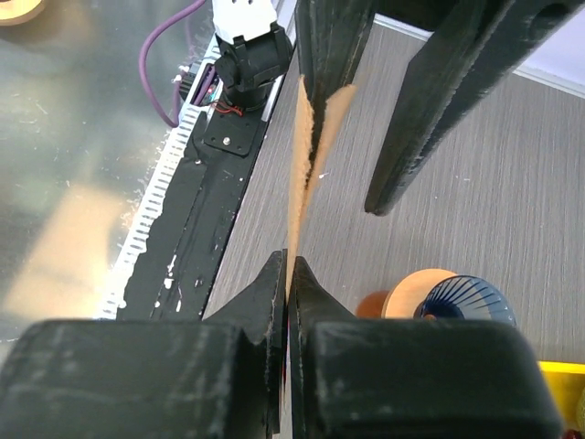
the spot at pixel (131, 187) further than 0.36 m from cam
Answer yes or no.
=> Yes
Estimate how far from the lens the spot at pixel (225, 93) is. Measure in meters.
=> The range from the camera to the spot at pixel (225, 93) is 0.536 m.
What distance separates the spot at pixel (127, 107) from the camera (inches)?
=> The distance from the camera to the spot at pixel (127, 107) is 20.8 in.
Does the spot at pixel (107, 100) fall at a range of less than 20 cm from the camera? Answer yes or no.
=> No
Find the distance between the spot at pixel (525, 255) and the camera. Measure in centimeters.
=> The estimated depth of the spot at pixel (525, 255) from the camera is 56.4 cm.
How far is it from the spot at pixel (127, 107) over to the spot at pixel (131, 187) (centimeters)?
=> The estimated distance from the spot at pixel (131, 187) to the spot at pixel (127, 107) is 12.7 cm.
